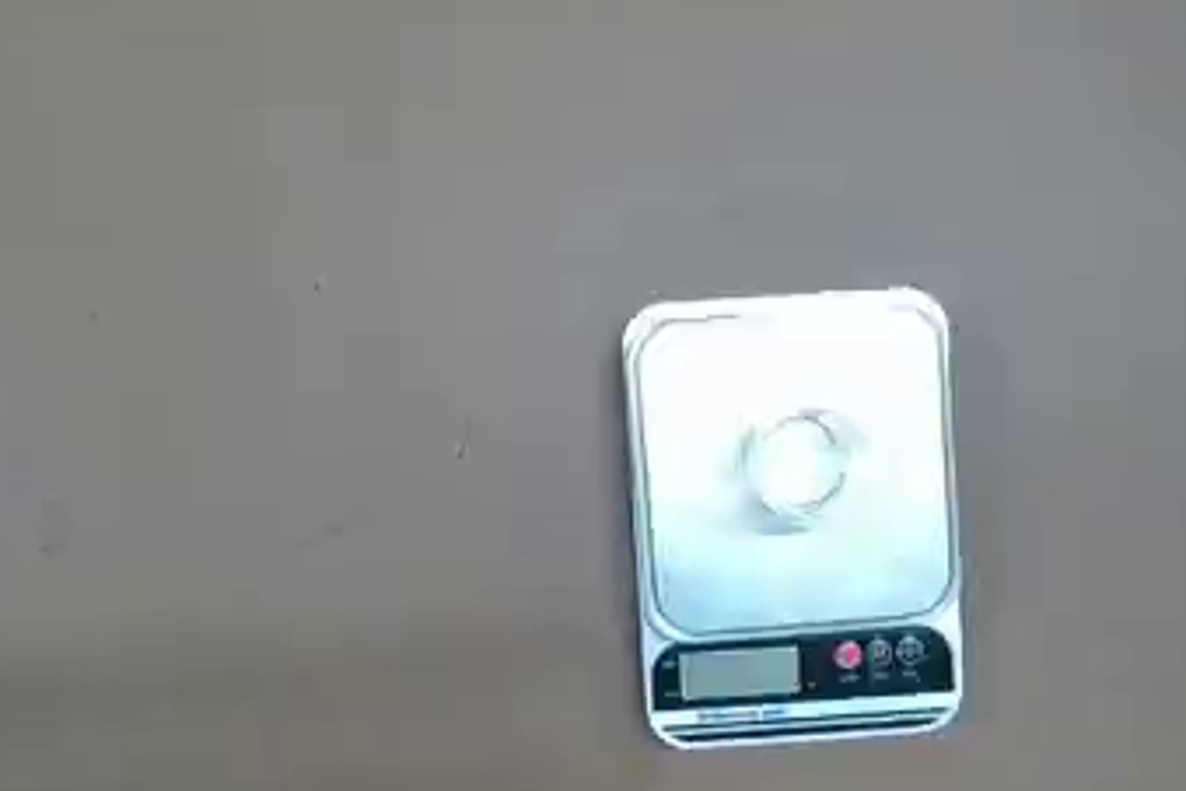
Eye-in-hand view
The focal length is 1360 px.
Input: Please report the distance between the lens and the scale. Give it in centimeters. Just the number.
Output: 60.1
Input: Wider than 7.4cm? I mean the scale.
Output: yes
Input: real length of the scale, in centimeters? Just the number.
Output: 20.0
